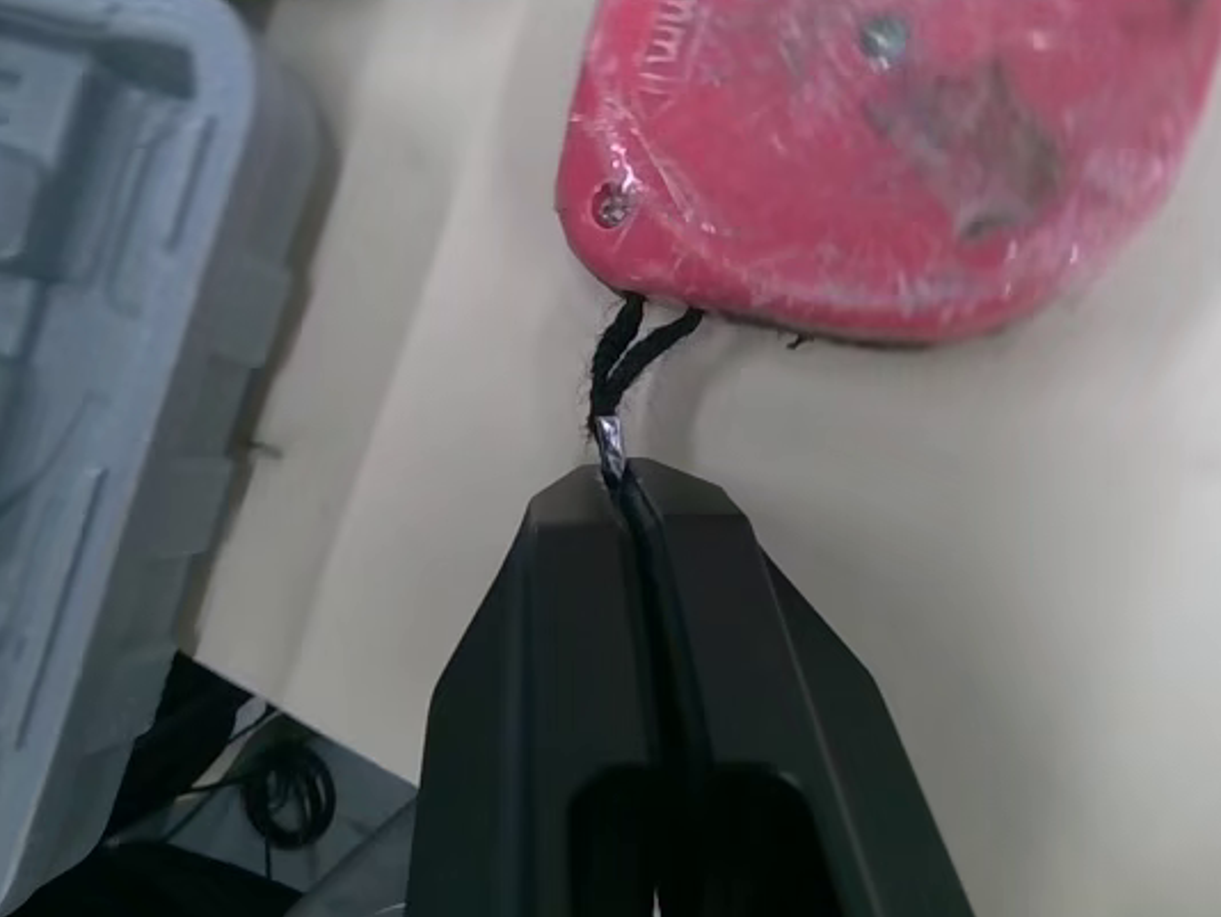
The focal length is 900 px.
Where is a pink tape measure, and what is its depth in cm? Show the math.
Position in the image: (895, 90)
Edge pixels: (577, 99), (1206, 99)
Size in the image = 1206 − 577 = 629 px
Real size ≈ 5.5 cm
Depth = focal length × real size ÷ size in the image = 900 × 5.5 ÷ 629 = 7.9 cm
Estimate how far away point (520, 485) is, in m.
0.105
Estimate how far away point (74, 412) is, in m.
0.124
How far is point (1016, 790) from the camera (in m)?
0.086
